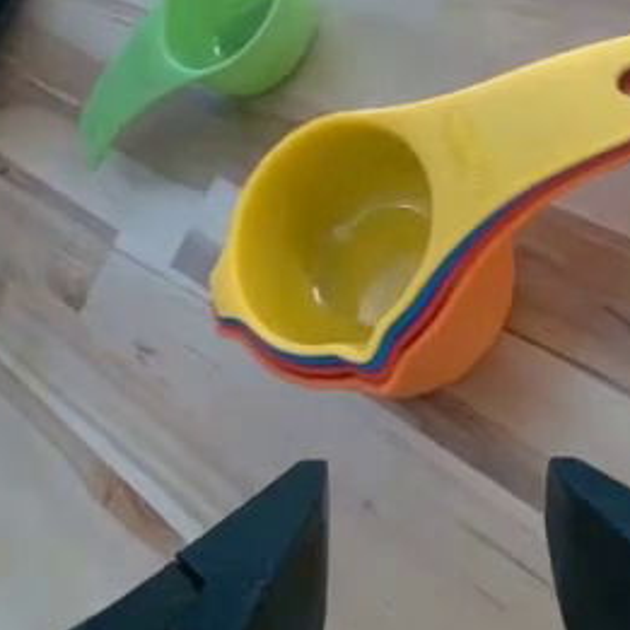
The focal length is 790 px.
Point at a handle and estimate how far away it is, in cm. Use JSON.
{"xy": [141, 78], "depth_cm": 32.8}
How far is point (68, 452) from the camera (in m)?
0.354
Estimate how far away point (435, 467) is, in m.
0.263
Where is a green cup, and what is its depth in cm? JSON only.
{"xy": [225, 32], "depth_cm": 34.2}
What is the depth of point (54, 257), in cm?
38.5
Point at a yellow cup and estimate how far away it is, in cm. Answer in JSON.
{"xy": [392, 196], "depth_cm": 24.5}
